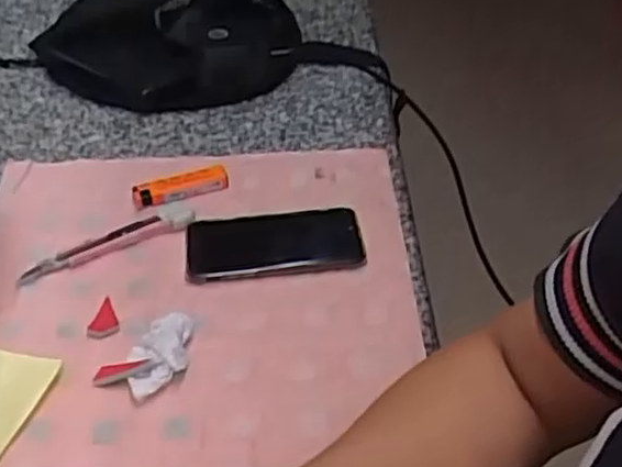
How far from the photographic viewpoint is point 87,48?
85.2 centimetres

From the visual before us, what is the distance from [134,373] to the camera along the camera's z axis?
20.15 inches

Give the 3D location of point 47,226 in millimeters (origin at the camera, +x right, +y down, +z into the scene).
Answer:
(-221, -6, 656)

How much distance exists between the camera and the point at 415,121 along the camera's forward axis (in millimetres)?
914

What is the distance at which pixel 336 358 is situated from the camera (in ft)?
1.76

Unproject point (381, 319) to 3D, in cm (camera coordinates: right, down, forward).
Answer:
(5.1, 6.2, 56.4)

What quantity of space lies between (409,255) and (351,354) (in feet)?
0.37

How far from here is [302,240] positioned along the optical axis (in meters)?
0.62

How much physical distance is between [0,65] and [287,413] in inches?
22.89

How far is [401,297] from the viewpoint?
581mm

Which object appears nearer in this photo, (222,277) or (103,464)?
(103,464)

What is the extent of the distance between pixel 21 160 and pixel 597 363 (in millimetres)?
548

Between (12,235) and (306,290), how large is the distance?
0.25 metres

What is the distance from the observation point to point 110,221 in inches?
26.16

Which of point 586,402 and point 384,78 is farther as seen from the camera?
point 384,78

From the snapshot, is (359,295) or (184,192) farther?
(184,192)

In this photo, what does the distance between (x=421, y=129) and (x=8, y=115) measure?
45.8 centimetres

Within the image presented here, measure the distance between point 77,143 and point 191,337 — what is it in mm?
302

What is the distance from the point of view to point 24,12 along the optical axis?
3.246 feet

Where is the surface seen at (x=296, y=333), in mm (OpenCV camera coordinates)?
(-10, 71, 553)

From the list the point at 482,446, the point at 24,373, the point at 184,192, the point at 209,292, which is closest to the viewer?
the point at 482,446

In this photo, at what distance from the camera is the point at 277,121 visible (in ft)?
2.54

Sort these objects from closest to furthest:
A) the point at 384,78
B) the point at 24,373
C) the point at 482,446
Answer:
the point at 482,446 → the point at 24,373 → the point at 384,78
